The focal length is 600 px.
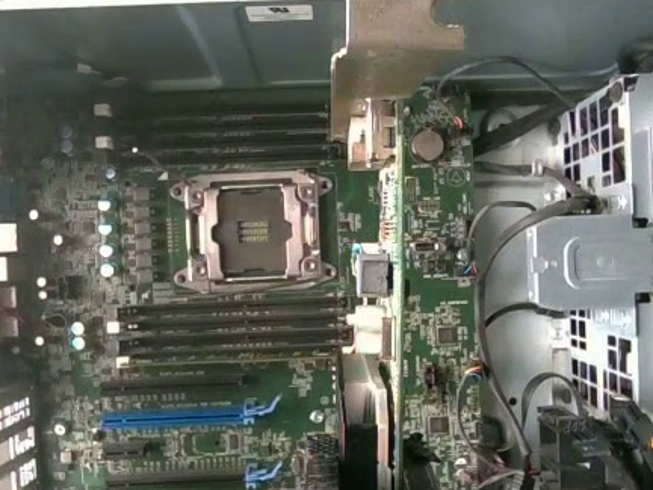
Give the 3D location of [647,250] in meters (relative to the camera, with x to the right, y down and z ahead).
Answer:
(0.167, 0.003, 0.304)

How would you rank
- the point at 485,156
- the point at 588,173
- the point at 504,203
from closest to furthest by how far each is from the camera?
the point at 504,203
the point at 588,173
the point at 485,156

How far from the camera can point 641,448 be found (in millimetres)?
293

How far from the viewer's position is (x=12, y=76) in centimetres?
34.1

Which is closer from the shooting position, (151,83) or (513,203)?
(513,203)

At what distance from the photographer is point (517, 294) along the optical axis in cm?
39.4

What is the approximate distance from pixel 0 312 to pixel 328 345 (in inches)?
8.01

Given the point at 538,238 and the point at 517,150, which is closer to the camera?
the point at 538,238

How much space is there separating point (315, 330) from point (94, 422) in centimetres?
15.5

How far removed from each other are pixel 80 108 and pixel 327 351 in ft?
0.719

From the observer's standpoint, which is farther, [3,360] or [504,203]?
[3,360]

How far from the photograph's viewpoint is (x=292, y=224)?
380 millimetres

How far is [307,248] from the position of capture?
14.98 inches

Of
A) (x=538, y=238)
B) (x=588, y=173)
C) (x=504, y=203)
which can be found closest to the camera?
(x=538, y=238)

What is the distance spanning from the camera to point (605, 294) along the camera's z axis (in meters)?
0.304

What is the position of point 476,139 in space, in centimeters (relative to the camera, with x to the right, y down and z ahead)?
(10.0, -7.0, 39.8)

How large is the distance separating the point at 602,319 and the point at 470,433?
111 mm

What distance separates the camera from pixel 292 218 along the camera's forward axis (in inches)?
14.96

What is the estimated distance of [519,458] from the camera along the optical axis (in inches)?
14.87

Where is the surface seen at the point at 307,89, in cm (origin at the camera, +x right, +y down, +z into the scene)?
(-1.2, -9.8, 38.5)

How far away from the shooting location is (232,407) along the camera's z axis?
37.8 cm

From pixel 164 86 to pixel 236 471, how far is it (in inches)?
9.82

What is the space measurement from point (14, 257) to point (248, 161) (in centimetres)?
15.4
